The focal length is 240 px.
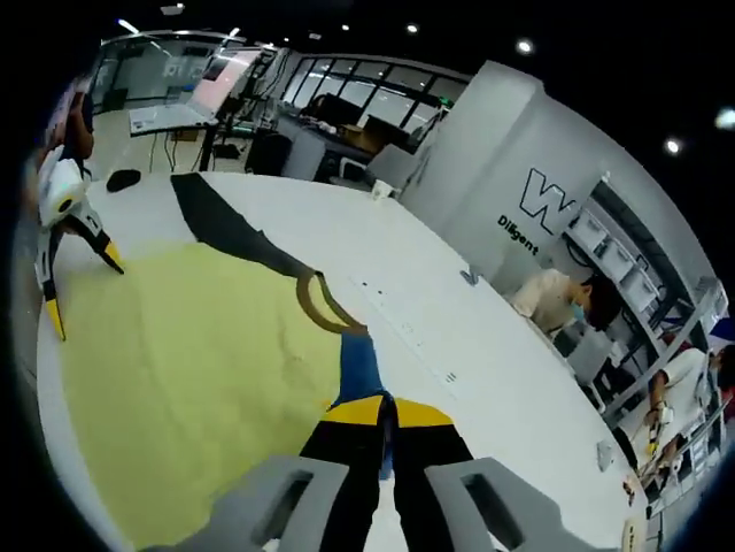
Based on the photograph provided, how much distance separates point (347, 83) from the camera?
3516 mm

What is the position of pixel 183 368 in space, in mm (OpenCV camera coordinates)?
(-204, 84, 180)

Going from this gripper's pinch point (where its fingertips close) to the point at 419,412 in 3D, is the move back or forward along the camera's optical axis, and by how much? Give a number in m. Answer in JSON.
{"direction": "back", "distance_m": 0.036}

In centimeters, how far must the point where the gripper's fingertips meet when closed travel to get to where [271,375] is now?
17.5

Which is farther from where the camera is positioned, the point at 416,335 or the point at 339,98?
the point at 339,98

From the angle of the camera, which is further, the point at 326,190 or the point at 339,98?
the point at 339,98

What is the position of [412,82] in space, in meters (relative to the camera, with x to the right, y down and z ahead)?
(0.531, -3.326, 2.860)

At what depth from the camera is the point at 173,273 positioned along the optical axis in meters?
0.25

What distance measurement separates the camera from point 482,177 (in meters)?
2.20

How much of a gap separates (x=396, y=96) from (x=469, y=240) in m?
2.78

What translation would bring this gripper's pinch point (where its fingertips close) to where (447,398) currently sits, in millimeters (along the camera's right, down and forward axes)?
(94, 118, 216)

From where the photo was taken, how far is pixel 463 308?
0.60m

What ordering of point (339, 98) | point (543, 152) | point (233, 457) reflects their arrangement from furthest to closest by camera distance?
point (339, 98) → point (543, 152) → point (233, 457)

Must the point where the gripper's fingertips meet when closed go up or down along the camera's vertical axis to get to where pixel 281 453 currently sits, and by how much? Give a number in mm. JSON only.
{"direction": "down", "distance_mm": 101}

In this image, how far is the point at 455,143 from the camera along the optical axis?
7.008 feet

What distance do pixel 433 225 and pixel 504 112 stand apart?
1522 millimetres

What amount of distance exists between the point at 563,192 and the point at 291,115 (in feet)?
10.15

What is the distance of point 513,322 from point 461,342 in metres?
0.38

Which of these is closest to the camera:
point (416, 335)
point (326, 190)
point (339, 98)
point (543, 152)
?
point (416, 335)

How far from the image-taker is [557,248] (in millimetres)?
1913

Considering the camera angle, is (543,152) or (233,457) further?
(543,152)

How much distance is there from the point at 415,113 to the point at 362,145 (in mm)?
1768

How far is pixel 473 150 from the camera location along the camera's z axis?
2053 mm

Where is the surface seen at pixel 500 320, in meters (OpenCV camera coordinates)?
(0.369, 0.100, 0.679)

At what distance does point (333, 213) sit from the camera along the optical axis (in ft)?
2.09

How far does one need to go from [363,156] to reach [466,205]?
1.21 m

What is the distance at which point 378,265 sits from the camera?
21.45 inches
